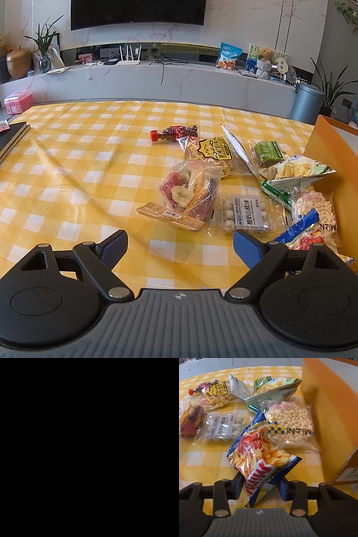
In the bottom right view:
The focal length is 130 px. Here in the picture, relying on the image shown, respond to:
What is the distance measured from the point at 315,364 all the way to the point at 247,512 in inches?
9.34

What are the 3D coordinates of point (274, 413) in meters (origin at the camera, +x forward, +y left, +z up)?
(0.196, -0.009, 0.052)

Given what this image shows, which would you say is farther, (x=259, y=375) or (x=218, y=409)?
(x=259, y=375)

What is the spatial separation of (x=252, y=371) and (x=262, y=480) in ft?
1.48

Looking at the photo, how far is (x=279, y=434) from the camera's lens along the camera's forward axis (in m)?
0.18

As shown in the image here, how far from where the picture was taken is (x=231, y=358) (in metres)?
1.31

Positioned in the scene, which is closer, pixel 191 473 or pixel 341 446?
pixel 341 446

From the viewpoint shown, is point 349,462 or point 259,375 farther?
point 259,375

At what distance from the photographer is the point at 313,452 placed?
197 mm

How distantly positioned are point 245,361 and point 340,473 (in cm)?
167.5

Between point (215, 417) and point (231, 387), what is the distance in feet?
0.28

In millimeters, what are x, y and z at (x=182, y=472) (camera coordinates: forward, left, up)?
(176, 137, -42)

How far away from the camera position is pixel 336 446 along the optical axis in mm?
139

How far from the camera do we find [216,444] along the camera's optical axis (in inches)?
8.30

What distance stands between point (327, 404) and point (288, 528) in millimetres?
160

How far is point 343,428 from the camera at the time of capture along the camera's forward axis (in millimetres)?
122

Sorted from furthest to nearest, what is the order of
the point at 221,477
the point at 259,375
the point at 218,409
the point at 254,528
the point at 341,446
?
the point at 259,375 > the point at 218,409 > the point at 221,477 > the point at 341,446 > the point at 254,528

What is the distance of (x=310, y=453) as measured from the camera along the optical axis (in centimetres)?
19.6

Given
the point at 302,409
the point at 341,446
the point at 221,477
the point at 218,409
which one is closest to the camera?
the point at 341,446

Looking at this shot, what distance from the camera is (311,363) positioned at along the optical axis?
20.9 centimetres

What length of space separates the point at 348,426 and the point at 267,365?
5.374 feet

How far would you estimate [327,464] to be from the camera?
6.41 inches

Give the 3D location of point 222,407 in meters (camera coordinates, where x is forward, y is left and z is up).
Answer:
(0.280, 0.106, 0.092)
